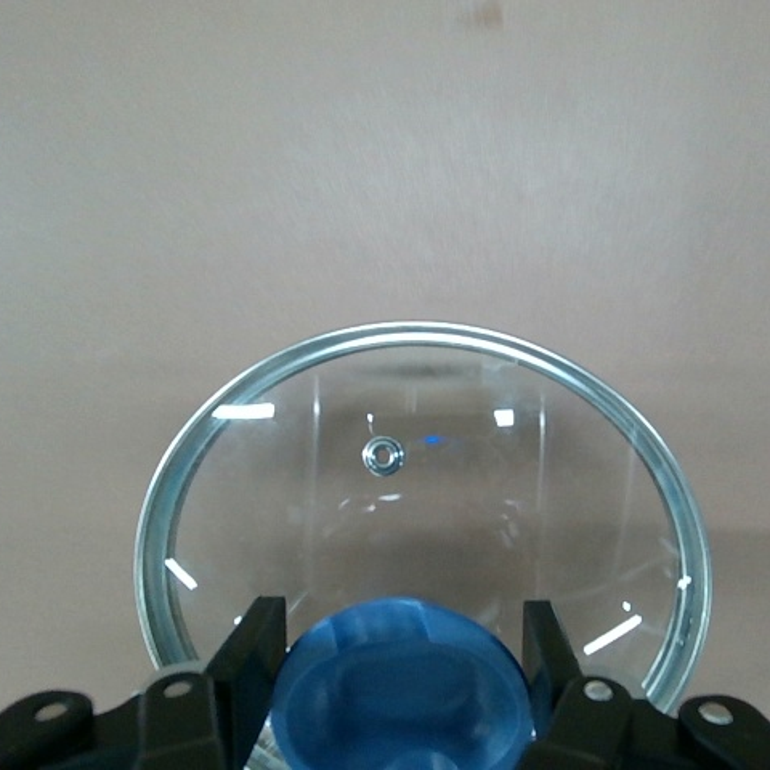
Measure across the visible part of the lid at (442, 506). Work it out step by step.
Real span ≈ 16.2 cm
Endpoints: (153, 481), (703, 530)
Span in the image = √((703 − 153)² + (530 − 481)²) = 552 px
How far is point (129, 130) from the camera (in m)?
0.251
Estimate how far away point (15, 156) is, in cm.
25.3
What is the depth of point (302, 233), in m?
0.256
